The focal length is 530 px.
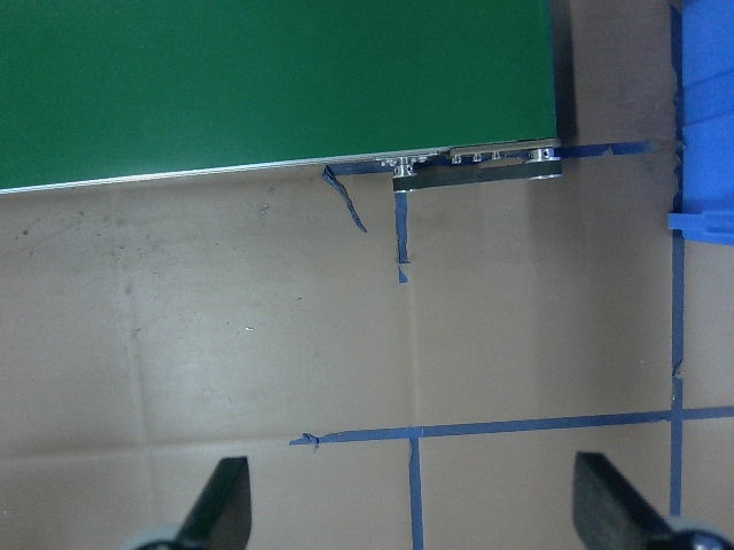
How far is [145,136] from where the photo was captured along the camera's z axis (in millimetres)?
387

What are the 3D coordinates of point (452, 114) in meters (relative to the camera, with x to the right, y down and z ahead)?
(0.059, -0.116, 0.383)

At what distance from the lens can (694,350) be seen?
1.556ft

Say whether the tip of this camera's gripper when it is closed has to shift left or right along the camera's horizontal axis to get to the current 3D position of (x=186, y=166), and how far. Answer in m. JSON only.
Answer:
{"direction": "left", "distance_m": 0.145}

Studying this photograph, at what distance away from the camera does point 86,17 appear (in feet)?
1.244

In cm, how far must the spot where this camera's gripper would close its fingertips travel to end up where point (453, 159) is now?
27.9

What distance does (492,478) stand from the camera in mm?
491

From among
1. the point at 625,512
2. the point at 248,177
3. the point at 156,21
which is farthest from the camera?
the point at 248,177

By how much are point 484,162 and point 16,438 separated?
484mm

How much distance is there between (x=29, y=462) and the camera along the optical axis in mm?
494

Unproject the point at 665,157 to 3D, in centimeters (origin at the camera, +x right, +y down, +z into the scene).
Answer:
(25.2, -10.0, 45.3)

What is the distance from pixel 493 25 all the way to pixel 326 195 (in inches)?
7.29

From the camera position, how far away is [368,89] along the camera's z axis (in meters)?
0.382

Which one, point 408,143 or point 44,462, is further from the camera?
point 44,462

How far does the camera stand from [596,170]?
1.495ft

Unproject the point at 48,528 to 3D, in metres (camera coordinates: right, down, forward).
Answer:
(-0.304, 0.241, 0.502)

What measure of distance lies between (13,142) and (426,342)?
36.0 centimetres

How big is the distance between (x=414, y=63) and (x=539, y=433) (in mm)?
337

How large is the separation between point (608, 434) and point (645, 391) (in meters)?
0.051

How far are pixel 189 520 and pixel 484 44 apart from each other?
362 millimetres

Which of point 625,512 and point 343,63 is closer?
point 625,512

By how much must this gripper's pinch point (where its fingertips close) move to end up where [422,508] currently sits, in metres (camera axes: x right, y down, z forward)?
(0.038, 0.159, 0.336)

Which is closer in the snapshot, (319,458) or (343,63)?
(343,63)

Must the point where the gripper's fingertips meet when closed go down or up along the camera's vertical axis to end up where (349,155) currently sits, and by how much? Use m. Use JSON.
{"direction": "up", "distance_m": 0.145}

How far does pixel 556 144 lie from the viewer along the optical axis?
38.1cm

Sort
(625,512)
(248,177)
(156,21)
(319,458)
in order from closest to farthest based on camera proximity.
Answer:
(625,512) → (156,21) → (248,177) → (319,458)

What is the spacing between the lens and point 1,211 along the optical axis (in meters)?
0.464
